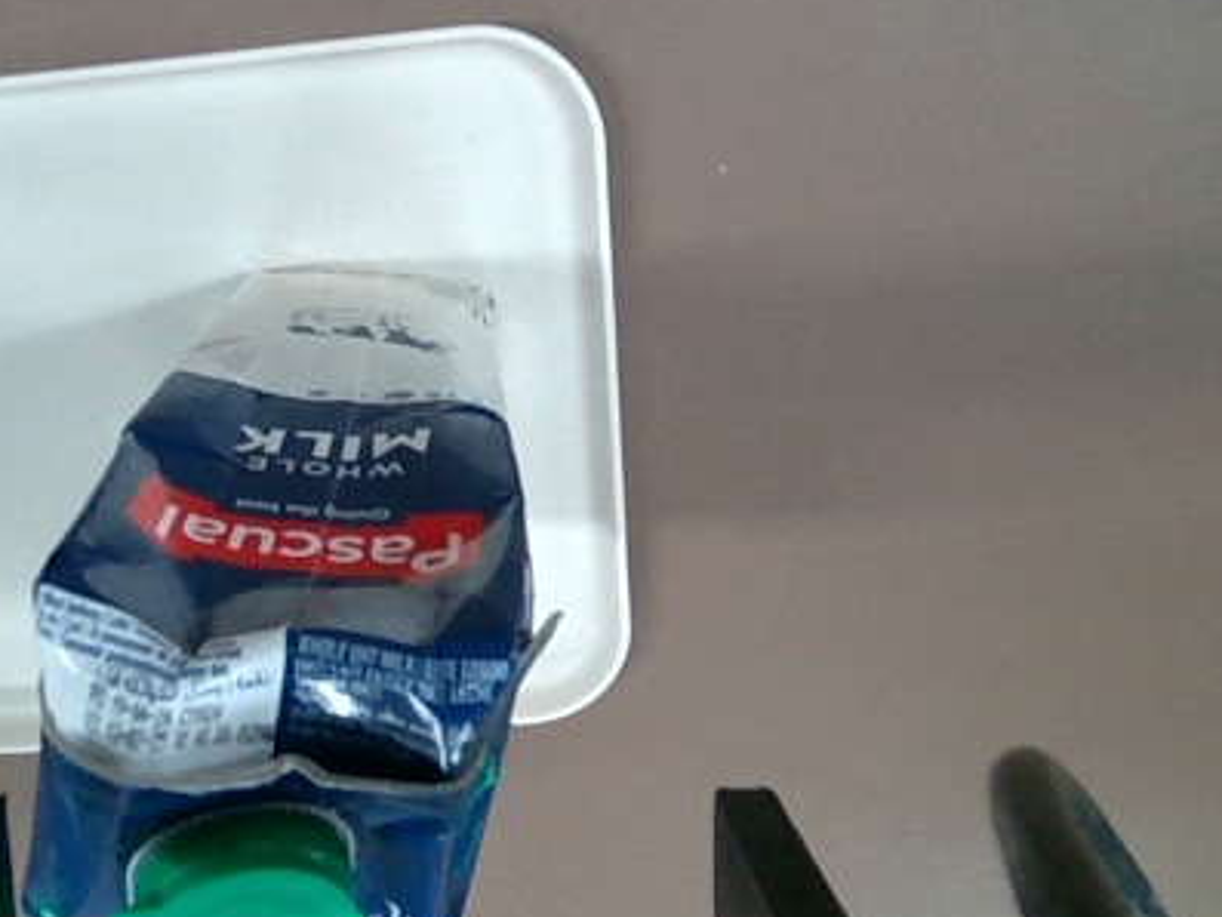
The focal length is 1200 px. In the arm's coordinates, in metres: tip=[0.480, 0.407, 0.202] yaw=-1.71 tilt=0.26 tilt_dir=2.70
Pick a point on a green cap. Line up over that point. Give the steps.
Green cap: at (244, 909)
Going straight down, the gripper lands at: (363, 810)
Gap right in the image ~ -0.014 m
Gap up in the image ~ -0.006 m
Image right, in the arm's axes = (cos(yaw), sin(yaw)) = (cos(-1.71), sin(-1.71)) = (-0.139, -0.990)
Image up, in the arm's axes = (-sin(yaw), cos(yaw)) = (0.990, -0.139)
Move = gap right * image right + gap up * image up = -0.014 * (-0.139, -0.990) + (-0.006) * (0.990, -0.139) = (-0.004, 0.015) m
Target = tip + move = (0.480, 0.407) + (-0.004, 0.015) = (0.476, 0.422) m
Length of the move = sqrt((-0.004)**2 + 0.015**2) = 0.016 m
Lined up to begin with (within 0.02 m)? 0.016 < 0.02, so yes
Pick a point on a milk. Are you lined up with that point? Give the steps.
Milk: at (284, 623)
Going straight down, the gripper lands at: (363, 810)
Gap right in the image ~ -0.012 m
Gap up in the image ~ 0.023 m
Image right, in the arm's axes = (cos(yaw), sin(yaw)) = (cos(-1.71), sin(-1.71)) = (-0.139, -0.990)
Image up, in the arm's axes = (-sin(yaw), cos(yaw)) = (0.990, -0.139)
Move = gap right * image right + gap up * image up = -0.012 * (-0.139, -0.990) + 0.023 * (0.990, -0.139) = (0.024, 0.009) m
Target = tip + move = (0.480, 0.407) + (0.024, 0.009) = (0.504, 0.416) m
Length of the move = sqrt(0.024**2 + 0.009**2) = 0.026 m
Lined up (within 0.02 m)? 0.026 >= 0.02, so no
